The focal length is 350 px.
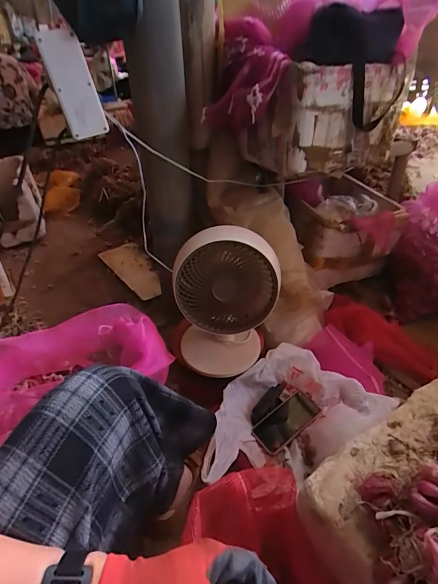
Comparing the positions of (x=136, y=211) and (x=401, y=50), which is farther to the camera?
(x=136, y=211)

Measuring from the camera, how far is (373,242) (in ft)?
4.136

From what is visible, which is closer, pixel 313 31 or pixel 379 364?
pixel 313 31

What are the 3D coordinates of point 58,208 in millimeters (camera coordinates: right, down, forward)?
(-988, -517, 2161)

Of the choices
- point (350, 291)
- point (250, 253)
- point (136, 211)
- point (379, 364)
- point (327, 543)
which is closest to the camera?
point (327, 543)

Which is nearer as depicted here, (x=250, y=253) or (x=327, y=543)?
(x=327, y=543)

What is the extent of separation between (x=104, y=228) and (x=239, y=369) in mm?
1409

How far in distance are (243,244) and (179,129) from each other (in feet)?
1.862

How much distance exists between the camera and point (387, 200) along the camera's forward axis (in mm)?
1374

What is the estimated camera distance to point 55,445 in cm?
36.2

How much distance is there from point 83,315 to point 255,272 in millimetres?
365

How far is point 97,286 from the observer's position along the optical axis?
61.83 inches

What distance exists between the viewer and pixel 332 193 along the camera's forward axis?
157.5cm

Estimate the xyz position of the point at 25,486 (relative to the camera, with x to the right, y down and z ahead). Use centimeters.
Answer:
(-18.6, 18.8, 33.8)

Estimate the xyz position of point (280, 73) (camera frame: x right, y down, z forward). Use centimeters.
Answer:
(14.2, -50.1, 80.3)

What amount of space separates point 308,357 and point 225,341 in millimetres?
220

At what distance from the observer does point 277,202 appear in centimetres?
102.0

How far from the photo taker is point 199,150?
1.085 m

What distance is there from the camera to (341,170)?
996 millimetres

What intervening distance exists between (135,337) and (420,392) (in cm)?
52.1

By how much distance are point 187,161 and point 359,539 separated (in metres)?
1.093

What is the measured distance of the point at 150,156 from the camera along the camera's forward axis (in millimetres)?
909

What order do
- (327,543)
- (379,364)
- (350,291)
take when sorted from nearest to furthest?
(327,543) < (379,364) < (350,291)
